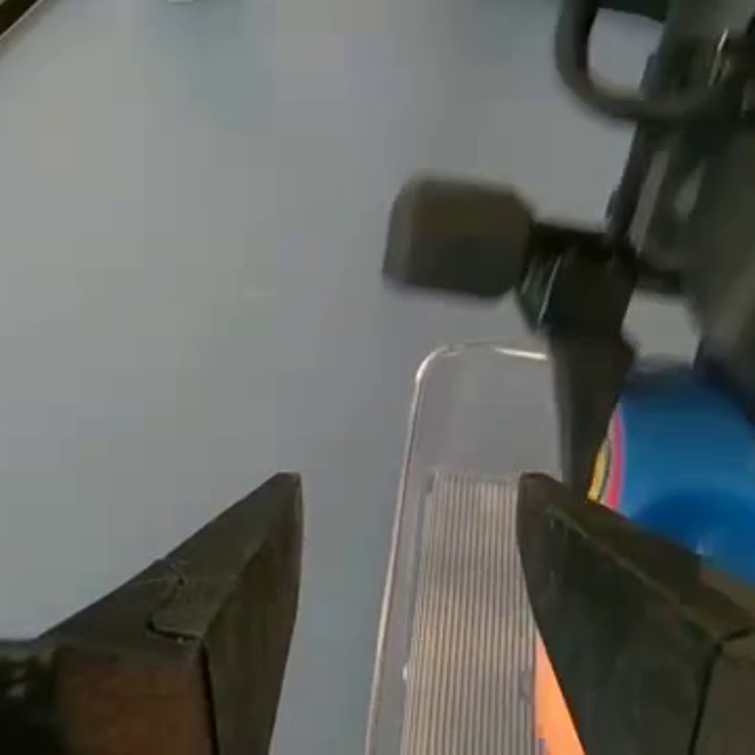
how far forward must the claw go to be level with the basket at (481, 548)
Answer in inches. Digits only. 8.7
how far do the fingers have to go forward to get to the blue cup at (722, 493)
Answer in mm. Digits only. 72
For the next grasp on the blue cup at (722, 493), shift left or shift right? right
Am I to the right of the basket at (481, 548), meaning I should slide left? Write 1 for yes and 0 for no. 0
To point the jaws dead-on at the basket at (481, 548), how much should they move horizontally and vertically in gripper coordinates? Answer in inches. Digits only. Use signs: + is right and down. 2.4, 6.1
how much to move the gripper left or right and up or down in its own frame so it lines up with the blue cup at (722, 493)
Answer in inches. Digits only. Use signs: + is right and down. 3.7, 1.5
